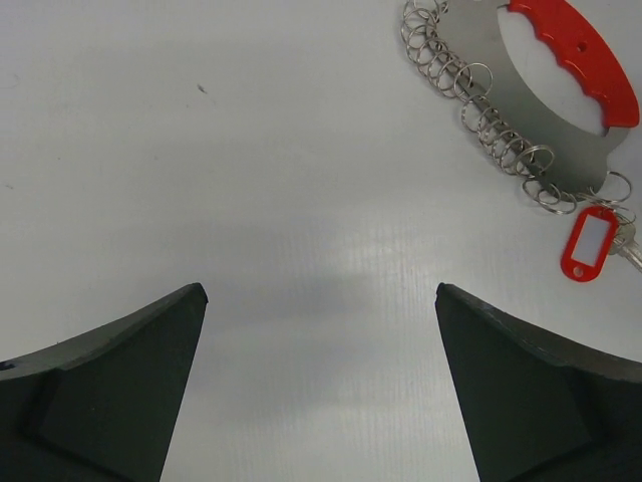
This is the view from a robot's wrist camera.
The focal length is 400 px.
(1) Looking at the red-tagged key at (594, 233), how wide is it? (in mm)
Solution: 24 millimeters
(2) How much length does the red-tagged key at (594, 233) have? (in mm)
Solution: 48 millimeters
